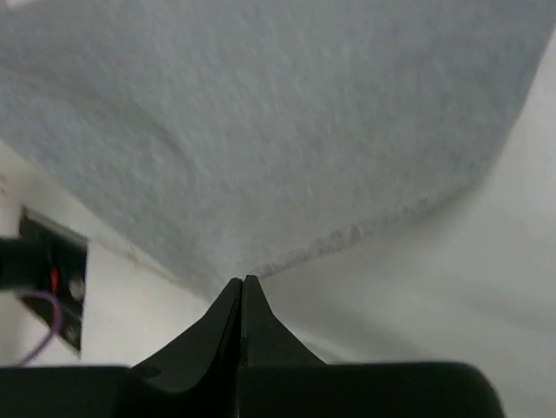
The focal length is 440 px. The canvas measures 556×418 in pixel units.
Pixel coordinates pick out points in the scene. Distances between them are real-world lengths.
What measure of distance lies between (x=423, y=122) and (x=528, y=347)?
0.12 meters

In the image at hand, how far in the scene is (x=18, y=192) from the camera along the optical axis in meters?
0.58

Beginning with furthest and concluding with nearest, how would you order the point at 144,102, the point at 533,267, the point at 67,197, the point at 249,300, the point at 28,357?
1. the point at 28,357
2. the point at 67,197
3. the point at 144,102
4. the point at 533,267
5. the point at 249,300

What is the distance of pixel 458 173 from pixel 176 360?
0.18 m

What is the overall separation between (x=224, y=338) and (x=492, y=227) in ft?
0.53

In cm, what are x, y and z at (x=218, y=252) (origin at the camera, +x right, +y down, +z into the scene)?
(-4.2, 3.0, 30.7)

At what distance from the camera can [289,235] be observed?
0.28 meters

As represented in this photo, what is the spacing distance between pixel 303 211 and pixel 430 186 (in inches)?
3.07

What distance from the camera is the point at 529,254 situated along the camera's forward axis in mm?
196

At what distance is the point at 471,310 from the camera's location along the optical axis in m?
0.21

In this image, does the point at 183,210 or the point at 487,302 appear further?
the point at 183,210

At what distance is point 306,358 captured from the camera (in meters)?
0.08

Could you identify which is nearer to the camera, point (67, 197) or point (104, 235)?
point (104, 235)

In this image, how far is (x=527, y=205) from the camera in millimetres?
198

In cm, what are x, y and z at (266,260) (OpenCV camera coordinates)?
(-0.8, 3.4, 28.6)

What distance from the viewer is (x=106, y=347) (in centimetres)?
40.6

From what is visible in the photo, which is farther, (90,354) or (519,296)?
(90,354)

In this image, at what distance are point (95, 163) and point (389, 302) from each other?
0.23m

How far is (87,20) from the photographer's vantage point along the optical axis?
0.37m

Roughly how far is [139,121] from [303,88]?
13.7 centimetres

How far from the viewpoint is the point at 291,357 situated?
0.264ft

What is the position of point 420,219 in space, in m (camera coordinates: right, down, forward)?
(0.073, 0.006, 0.228)

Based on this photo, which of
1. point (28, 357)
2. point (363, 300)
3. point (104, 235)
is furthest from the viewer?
point (28, 357)
